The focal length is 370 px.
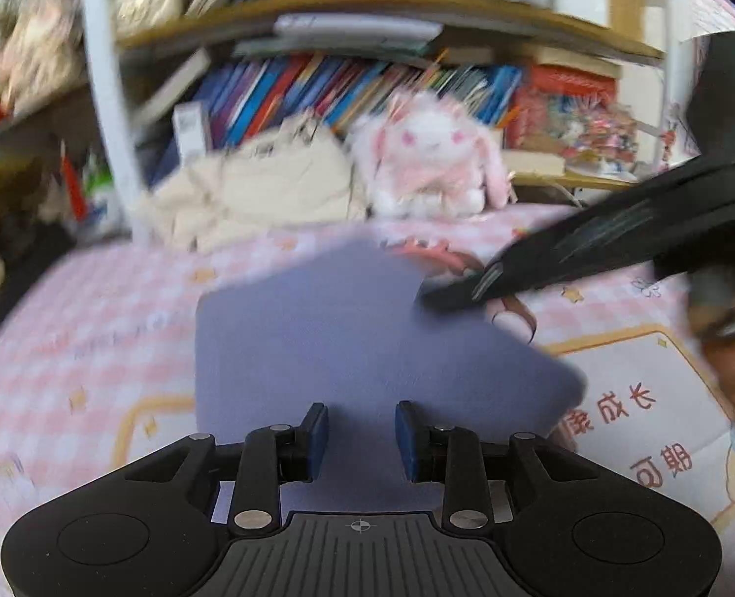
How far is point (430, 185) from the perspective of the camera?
1.495ft

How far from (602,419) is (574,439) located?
3.2cm

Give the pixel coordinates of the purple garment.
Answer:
(341, 328)

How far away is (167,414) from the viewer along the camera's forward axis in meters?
0.237

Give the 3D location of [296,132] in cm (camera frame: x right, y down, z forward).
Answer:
(-10.3, -24.7, 50.0)

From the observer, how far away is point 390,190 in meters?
0.467

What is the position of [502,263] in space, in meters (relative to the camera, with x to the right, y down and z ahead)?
(0.043, -0.012, 0.111)

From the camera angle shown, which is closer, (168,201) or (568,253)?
(568,253)

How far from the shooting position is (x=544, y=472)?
0.070 metres

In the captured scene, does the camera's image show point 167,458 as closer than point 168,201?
Yes

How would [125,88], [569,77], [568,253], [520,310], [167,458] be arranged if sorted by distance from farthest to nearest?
[569,77] → [125,88] → [520,310] → [568,253] → [167,458]

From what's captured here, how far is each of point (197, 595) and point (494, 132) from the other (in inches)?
23.94

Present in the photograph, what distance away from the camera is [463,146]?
1.400ft

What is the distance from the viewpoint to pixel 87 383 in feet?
0.851

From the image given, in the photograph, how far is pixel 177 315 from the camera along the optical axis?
1.101ft

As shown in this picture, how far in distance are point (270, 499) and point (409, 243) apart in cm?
39.1

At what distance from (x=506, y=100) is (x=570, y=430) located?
0.532 meters

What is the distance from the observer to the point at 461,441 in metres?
0.091
